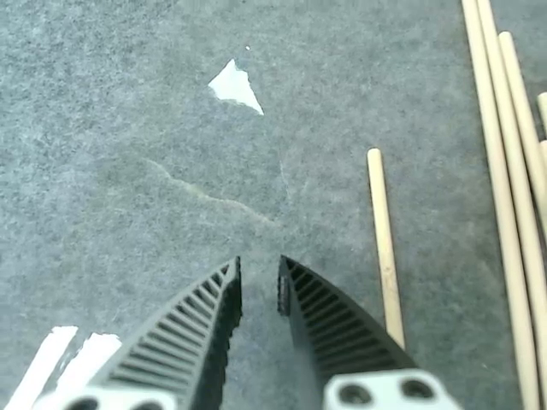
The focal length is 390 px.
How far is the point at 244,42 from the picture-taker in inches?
7.03

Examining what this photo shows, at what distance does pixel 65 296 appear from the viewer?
0.150m

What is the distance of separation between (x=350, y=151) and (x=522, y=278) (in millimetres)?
80

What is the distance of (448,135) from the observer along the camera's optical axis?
6.38 inches

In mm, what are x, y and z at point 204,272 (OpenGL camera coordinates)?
(-26, -26, -150)

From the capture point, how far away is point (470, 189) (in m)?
0.156

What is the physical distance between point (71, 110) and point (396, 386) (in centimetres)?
16.8

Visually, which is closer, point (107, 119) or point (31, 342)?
point (31, 342)

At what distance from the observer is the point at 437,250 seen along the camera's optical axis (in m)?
0.149

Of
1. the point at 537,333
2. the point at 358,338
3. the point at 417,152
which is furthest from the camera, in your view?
the point at 417,152

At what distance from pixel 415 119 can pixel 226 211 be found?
8.9 cm

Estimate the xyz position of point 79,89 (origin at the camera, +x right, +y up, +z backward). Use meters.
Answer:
(-0.087, 0.053, -0.175)

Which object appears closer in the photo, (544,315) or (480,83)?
(544,315)

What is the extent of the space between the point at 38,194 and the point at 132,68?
6.9 cm

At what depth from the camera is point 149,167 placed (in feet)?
0.536

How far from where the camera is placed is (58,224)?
15.8 cm

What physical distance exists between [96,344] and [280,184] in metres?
0.093

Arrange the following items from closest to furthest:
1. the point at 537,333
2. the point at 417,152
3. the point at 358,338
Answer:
the point at 358,338 → the point at 537,333 → the point at 417,152

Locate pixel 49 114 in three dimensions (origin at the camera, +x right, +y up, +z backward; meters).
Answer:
(-0.099, 0.041, -0.172)

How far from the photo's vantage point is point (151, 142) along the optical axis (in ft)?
0.546

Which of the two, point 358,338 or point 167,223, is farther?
point 167,223

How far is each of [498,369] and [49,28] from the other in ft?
0.787

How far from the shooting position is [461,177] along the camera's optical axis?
157 mm
